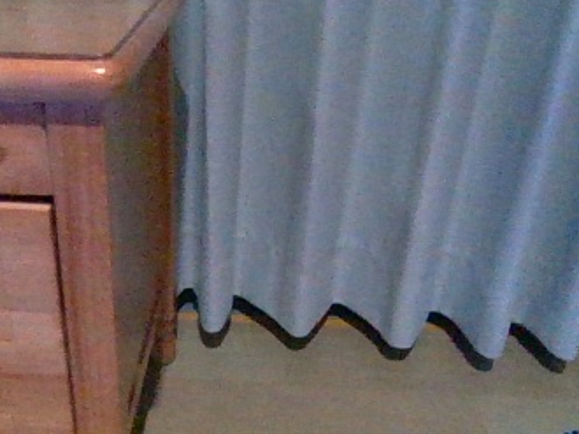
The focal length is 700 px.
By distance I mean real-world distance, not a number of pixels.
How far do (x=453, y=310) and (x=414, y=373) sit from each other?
12.0 centimetres

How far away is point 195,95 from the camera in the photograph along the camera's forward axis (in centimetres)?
92.1

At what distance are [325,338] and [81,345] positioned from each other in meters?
0.602

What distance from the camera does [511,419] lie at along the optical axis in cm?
93.2

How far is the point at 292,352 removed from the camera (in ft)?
3.414

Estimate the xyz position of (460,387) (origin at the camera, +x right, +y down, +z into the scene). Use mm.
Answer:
(236, 237, 986)

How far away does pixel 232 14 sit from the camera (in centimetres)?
85.3

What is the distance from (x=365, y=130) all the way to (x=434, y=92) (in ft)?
0.314

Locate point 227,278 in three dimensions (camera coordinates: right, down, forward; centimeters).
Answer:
(-9.1, 8.9, 100.7)

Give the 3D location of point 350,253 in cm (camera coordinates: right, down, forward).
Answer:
(8.5, 5.5, 103.4)

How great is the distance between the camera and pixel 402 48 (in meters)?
0.903

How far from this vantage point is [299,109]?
3.066ft

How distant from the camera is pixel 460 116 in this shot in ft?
3.016

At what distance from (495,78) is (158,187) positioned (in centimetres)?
43.8

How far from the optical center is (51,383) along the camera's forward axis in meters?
0.553

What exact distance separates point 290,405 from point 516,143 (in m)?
0.445

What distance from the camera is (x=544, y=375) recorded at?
1.028 m

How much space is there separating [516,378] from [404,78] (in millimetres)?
448
